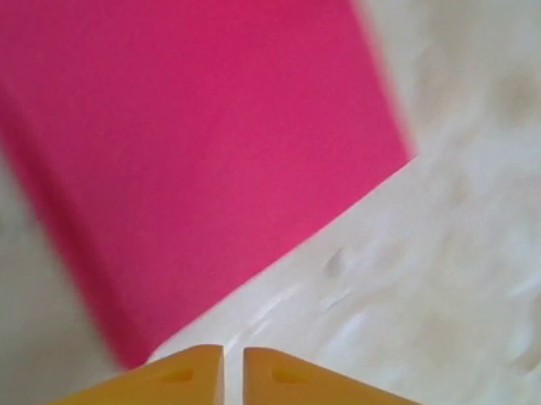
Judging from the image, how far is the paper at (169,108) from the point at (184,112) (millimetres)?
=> 4mm
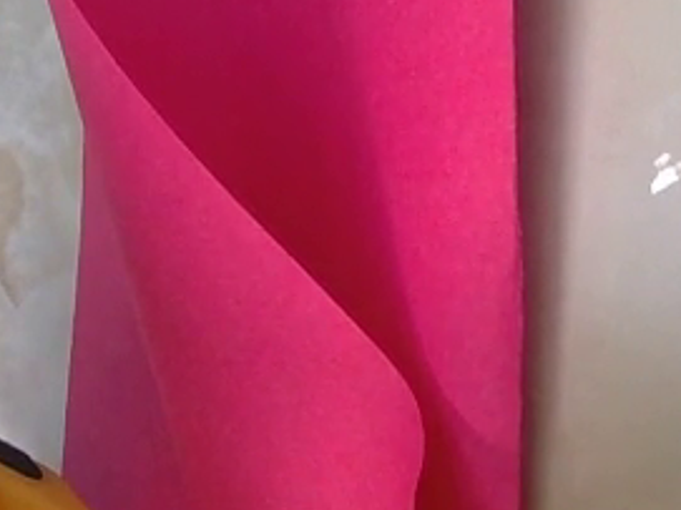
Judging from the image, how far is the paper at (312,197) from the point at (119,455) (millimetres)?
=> 55mm
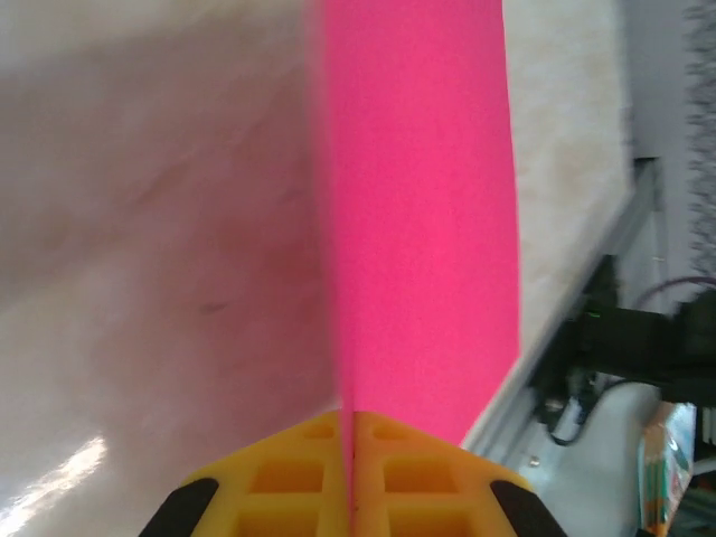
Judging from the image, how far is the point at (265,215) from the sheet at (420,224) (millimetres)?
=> 97mm
